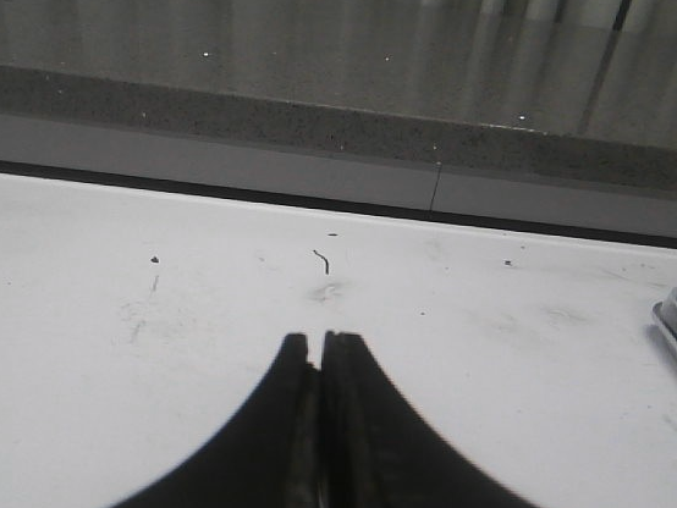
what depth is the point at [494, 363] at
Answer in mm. 387
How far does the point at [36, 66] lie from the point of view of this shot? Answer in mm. 483
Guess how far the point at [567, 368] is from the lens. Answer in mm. 392
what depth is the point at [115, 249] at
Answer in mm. 442
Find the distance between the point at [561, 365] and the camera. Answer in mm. 394
